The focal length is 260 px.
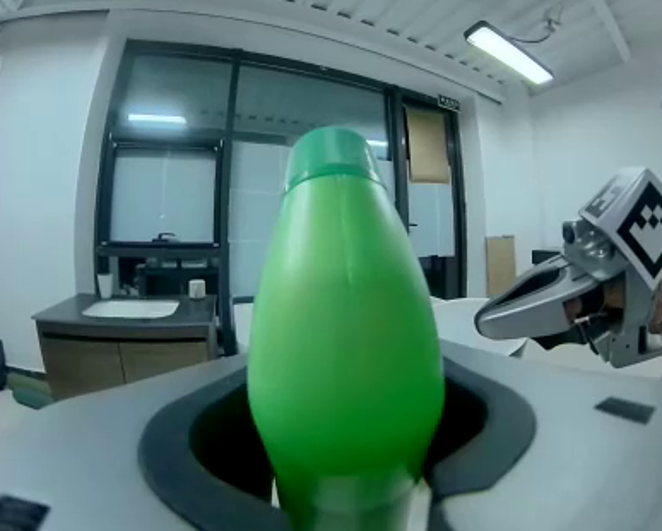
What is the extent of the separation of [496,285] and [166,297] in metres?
2.971

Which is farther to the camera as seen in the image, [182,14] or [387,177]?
[387,177]

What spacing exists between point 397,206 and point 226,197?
1.528 meters

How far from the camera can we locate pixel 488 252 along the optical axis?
8.121ft

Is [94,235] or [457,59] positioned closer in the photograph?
[94,235]

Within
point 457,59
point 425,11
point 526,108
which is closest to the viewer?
point 425,11

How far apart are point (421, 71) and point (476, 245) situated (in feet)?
6.218

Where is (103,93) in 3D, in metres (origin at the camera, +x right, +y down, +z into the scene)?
(-1.563, -1.067, 1.153)

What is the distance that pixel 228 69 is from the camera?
5.373 feet

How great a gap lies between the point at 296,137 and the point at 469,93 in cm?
200.4

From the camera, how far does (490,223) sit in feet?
8.103

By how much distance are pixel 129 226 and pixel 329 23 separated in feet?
7.037

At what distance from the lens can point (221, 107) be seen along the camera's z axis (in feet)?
5.484

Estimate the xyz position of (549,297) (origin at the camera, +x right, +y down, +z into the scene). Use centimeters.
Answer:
(18.3, 3.5, 18.4)

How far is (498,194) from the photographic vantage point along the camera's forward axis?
2.478 m

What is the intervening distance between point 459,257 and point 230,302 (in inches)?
94.10

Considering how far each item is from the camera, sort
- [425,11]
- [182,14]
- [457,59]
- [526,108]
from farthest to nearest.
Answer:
[526,108], [457,59], [425,11], [182,14]

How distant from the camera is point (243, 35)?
140.4cm

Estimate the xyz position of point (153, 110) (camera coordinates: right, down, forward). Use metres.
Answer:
(-1.361, -1.100, 1.488)

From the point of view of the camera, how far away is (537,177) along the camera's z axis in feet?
7.809

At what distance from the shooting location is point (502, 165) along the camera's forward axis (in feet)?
8.099

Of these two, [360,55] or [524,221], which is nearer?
[360,55]

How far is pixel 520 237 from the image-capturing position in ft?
8.549
